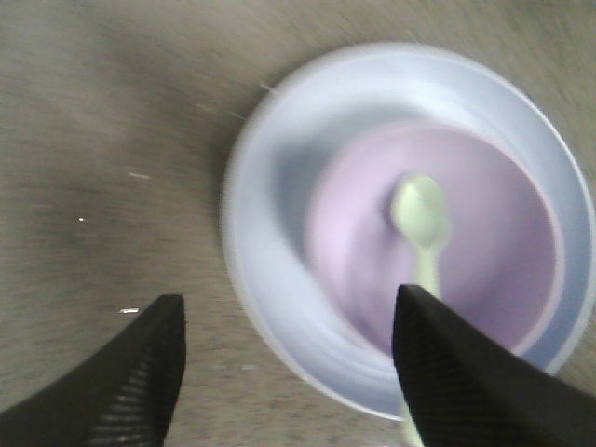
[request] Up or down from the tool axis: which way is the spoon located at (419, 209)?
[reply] It's down.
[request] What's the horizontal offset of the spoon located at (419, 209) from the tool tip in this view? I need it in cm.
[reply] For the spoon located at (419, 209): 9 cm right.
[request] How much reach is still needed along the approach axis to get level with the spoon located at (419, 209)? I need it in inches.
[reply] 7 in in the pointing direction.
